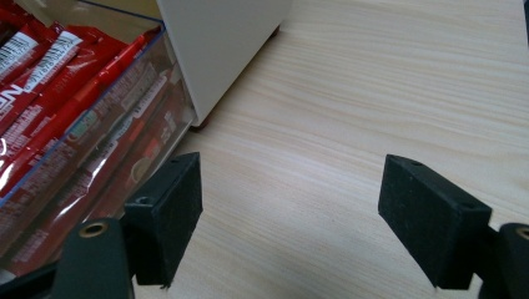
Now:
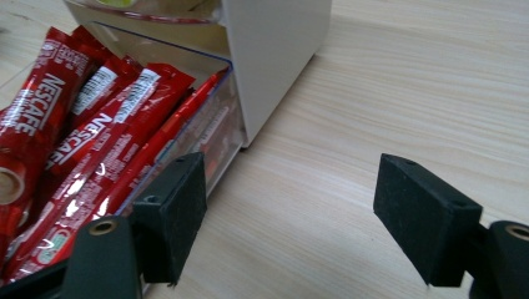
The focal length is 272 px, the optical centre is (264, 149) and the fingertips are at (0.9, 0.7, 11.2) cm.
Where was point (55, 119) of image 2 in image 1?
out of view
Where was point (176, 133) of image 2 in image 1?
[93, 103]
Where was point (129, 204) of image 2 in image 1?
[26, 186]
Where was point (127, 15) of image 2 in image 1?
out of view
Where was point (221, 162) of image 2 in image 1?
[166, 141]
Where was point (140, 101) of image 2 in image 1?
[54, 67]
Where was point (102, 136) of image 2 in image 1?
[5, 108]
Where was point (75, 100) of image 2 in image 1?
out of view
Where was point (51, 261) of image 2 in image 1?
out of view
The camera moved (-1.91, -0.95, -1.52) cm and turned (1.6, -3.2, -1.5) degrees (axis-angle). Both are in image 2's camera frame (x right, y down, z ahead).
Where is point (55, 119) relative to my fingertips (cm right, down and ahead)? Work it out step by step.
Match in image 1: out of view, so can't triangulate
Estimated depth ≈ 13.1 cm
Right of the camera = (x - centre x) * depth / focal length = (55 - 264) * 13.1 / 272 = -10.1 cm
Down from the camera = (y - centre y) * depth / focal length = (119 - 149) * 13.1 / 272 = -1.4 cm
From the fingertips = (right, down, depth) - fingertips = (-10.1, -1.4, 13.1) - (0.9, 0.7, 11.2) = (-11.0, -2.1, 1.9) cm
Between the fingers? no
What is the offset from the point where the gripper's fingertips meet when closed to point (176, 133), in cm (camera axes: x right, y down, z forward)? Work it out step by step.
Match in image 1: (93, 103)
Lens distortion: small
With the camera's turn undone = (93, 103) rotated by (-1.6, 3.2, 1.5) degrees = (115, 108)
Shift in x = 115 - 176 = -61 px
Pixels from centre = 115 - 264 = -149 px
Depth = (focal length * move right - pixels from centre * move ahead) / shift = (272 * (-1.91) - (-149) * (-1.52)) / (-61) = (-519.52 - 226.48) / (-61) = -746 / (-61) = 12.2 cm
Right of the camera = (x - centre x) * depth / focal length = (176 - 264) * 12.2 / 272 = -3.9 cm
Down from the camera = (y - centre y) * depth / focal length = (133 - 149) * 12.2 / 272 = -0.7 cm
From the fingertips = (right, down, depth) - fingertips = (-3.9, -0.7, 12.2) - (0.9, 0.7, 11.2) = (-4.8, -1.4, 1.0) cm
Between the fingers? maybe
